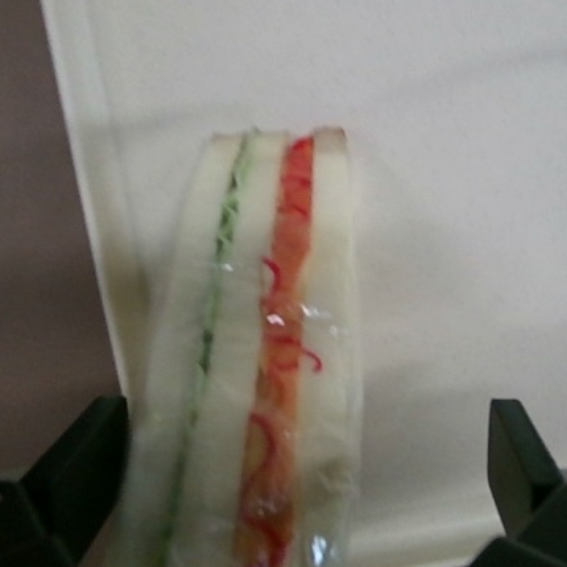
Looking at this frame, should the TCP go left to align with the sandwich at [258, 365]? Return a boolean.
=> True
